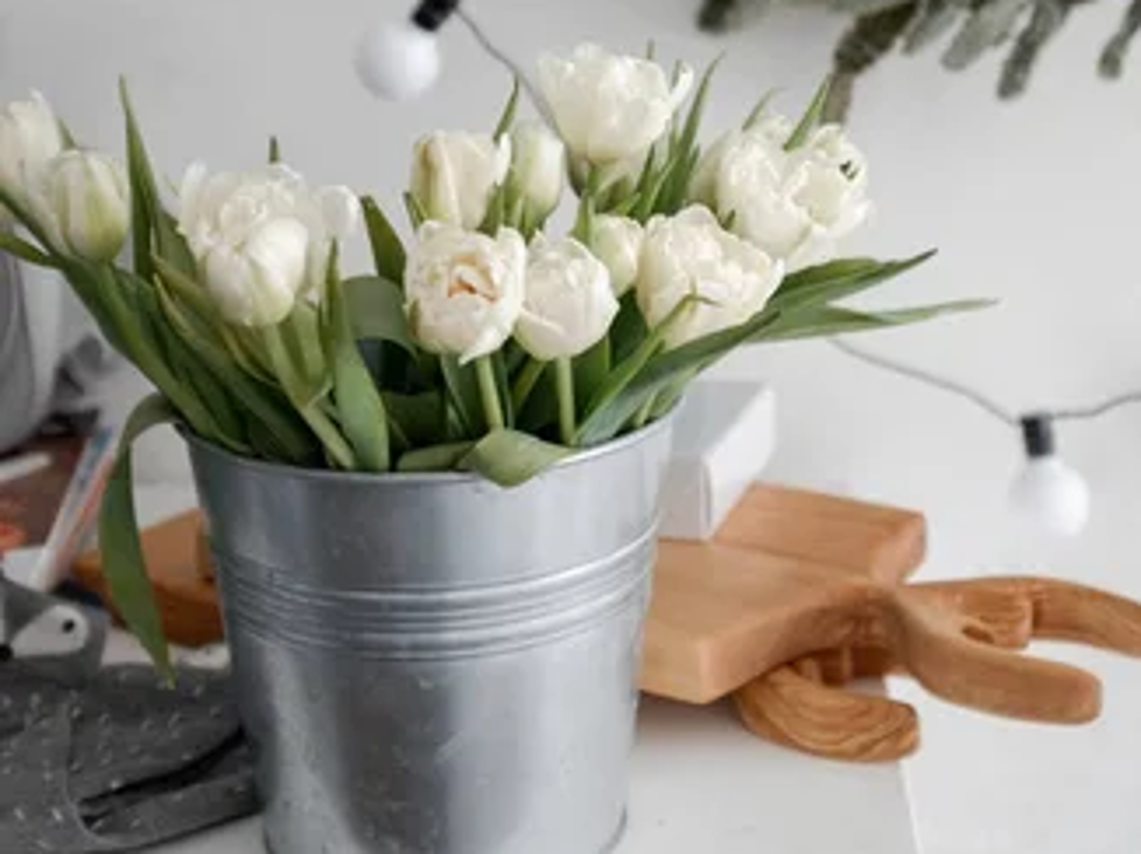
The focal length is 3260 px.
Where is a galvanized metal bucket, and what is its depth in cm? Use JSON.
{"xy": [439, 666], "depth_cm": 139.1}
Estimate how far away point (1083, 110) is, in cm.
187.8
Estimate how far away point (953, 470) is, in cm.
190.8
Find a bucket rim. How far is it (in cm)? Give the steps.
Pixel: (418, 474)
Endpoints: (190, 449), (670, 428)
Span in pixels = sqrt((670 - 190)^2 + (449 - 428)^2) = 480 px
Real span: about 20.2 cm
Distance from the camera = focal length * real span / span in pixels = 3260 * 20.2 / 480 = 137.2 cm
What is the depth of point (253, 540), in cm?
141.0
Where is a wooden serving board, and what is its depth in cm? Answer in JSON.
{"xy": [803, 621], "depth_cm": 157.3}
